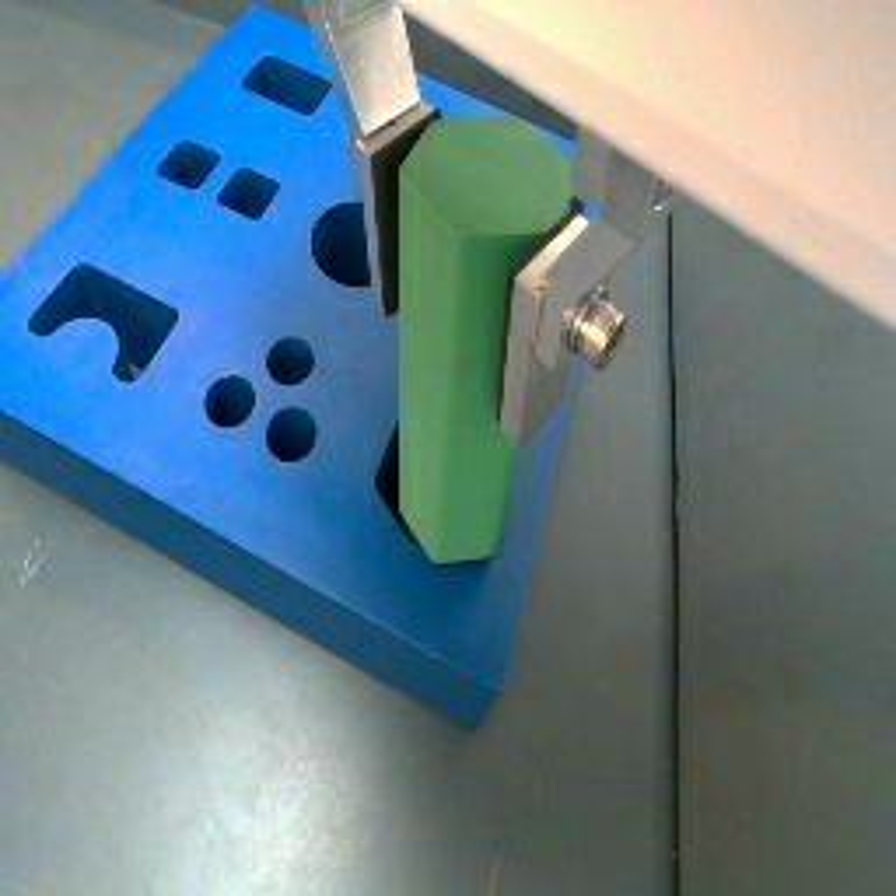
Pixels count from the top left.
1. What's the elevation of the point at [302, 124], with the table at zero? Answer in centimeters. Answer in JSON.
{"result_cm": 5.0}
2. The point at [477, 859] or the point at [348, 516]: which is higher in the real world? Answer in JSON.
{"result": "point at [348, 516]"}
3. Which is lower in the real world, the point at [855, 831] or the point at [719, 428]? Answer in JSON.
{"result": "point at [719, 428]"}
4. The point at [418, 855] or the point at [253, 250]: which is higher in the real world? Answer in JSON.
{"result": "point at [253, 250]"}
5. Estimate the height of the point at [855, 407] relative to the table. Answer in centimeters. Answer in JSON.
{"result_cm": 6.6}
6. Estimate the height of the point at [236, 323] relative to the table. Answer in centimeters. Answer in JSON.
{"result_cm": 5.0}
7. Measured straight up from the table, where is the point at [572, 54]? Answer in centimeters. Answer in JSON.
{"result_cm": 18.9}
